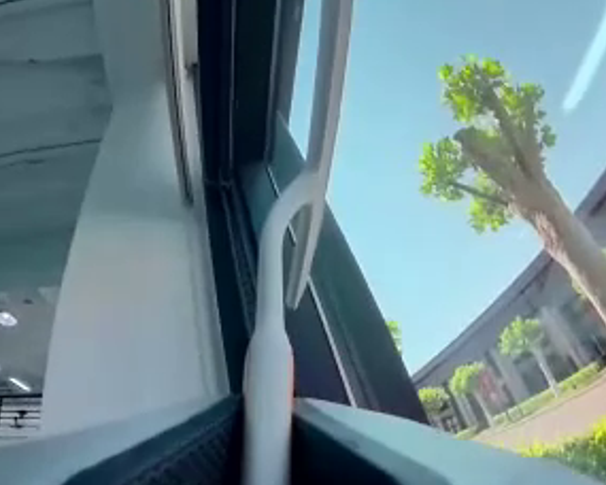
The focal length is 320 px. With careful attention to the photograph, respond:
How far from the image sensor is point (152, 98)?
793mm

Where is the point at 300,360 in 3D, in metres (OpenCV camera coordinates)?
(-0.001, 0.118, 0.309)

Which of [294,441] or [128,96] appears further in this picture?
[128,96]

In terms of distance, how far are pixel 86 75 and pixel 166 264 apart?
3.850ft

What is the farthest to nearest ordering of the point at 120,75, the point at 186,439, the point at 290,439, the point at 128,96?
the point at 120,75 → the point at 128,96 → the point at 290,439 → the point at 186,439

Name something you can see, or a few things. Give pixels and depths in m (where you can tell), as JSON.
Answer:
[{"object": "grey shaft", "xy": [262, 396], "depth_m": 0.097}, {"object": "blade", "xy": [330, 98]}]

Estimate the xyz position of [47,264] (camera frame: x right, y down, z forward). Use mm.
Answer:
(-1498, 136, 1550)

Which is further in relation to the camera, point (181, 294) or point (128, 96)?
point (128, 96)

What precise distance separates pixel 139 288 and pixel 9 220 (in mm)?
1697

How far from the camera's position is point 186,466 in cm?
6.9

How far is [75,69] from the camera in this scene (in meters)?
1.02

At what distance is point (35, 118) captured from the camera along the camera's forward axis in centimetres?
108.2

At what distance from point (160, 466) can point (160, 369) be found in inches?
12.98

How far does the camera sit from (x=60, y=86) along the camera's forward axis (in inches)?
40.94

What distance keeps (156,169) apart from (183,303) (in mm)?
316

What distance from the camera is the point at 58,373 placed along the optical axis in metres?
0.31

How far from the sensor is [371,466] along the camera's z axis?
0.222 feet

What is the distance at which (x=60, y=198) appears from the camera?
1.41m
